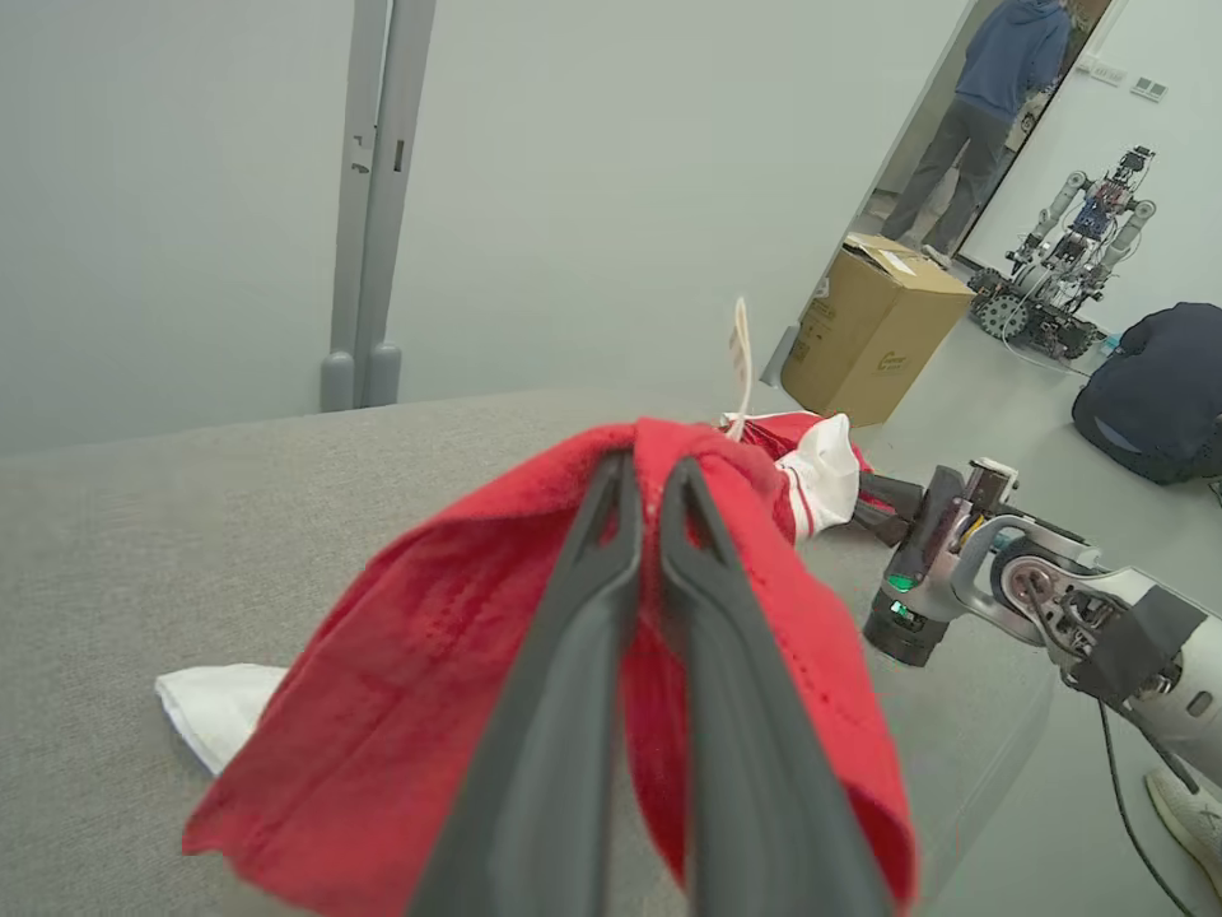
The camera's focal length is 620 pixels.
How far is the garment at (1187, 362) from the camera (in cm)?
189.1
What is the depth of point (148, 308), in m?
0.59
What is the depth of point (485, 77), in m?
0.65
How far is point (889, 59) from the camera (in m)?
0.99
